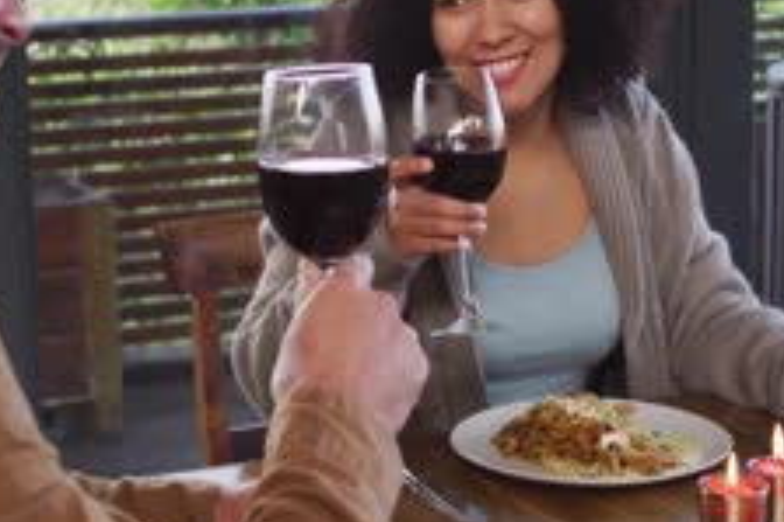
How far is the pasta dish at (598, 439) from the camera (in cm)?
199.9
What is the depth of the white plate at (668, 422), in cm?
206.6
